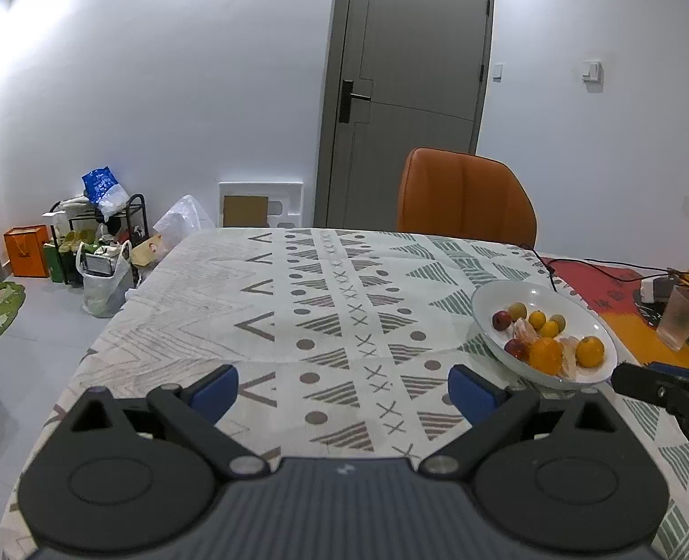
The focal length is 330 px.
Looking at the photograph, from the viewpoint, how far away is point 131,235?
1.521 m

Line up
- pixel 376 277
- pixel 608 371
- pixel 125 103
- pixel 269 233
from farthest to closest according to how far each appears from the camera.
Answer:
pixel 125 103, pixel 269 233, pixel 376 277, pixel 608 371

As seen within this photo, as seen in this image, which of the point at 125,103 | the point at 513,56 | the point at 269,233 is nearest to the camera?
the point at 269,233

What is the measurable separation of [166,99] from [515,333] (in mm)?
1849

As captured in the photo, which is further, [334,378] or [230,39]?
[230,39]

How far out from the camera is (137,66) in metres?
1.253

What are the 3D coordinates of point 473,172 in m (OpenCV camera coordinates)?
(0.378, -0.318, 0.893)

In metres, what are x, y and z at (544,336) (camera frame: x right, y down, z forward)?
(0.251, 0.069, 0.359)

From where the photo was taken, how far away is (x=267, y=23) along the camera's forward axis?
50.47 inches

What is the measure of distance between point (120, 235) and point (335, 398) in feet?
5.861

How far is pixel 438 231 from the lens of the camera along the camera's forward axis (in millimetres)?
865

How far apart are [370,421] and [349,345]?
0.098 m

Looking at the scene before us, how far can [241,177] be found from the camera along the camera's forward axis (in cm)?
166.2

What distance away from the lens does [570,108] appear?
3.118 feet

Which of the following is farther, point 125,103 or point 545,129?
point 125,103

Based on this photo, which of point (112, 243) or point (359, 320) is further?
point (112, 243)

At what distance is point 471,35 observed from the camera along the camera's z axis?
139.2cm

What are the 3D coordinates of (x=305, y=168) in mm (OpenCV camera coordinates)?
(-205, -588, 1688)

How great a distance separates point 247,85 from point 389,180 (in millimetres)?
922

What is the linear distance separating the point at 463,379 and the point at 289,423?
0.170 m

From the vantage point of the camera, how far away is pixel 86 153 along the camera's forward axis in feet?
4.621

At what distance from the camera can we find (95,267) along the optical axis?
4.360 feet

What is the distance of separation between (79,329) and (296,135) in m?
1.513
